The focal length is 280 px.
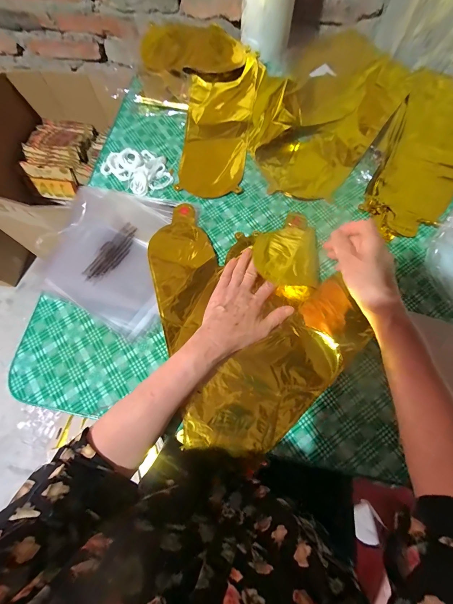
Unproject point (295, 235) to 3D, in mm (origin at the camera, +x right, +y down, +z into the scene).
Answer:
(118, -115, 485)

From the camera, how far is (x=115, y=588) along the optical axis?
209 millimetres

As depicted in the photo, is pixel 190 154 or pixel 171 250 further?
pixel 190 154

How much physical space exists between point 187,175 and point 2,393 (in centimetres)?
110.9

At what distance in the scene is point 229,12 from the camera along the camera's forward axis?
65.5cm

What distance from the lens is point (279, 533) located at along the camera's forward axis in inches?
12.08

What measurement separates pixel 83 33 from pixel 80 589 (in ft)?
3.605

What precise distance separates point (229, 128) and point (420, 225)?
1.298 ft

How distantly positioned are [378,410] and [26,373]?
0.514m

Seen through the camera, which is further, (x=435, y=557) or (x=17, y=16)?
(x=17, y=16)

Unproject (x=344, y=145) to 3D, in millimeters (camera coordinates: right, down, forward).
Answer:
(219, -291, 525)

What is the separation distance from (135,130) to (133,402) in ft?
1.696

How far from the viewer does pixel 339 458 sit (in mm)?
378

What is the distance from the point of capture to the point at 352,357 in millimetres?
419

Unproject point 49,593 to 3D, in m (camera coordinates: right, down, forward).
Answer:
(-0.122, 0.200, 0.194)

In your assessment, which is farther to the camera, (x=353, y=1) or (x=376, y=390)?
(x=353, y=1)

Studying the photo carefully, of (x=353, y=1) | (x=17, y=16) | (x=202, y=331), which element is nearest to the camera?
(x=202, y=331)

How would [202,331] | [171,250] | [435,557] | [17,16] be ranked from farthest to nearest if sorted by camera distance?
[17,16] > [171,250] > [202,331] > [435,557]

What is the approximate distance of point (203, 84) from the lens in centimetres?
55.2

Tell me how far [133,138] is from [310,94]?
1.176ft

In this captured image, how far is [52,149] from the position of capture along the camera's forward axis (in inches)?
36.82

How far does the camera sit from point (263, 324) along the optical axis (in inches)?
16.44

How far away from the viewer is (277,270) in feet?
1.516
